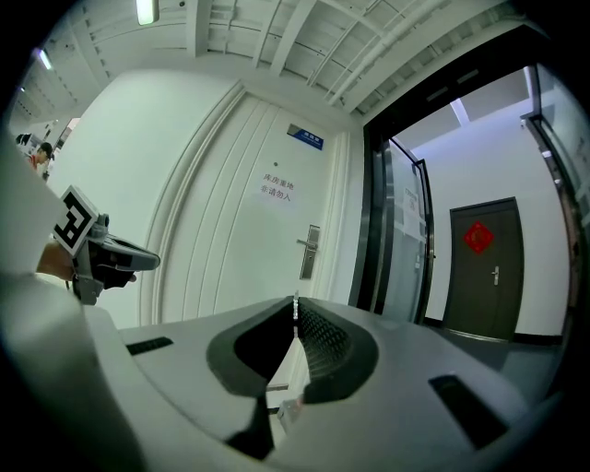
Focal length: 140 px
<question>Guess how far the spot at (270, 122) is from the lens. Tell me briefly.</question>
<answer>Maybe 829 millimeters.</answer>
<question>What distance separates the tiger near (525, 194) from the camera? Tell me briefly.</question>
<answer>There isn't a tiger in this view.</answer>
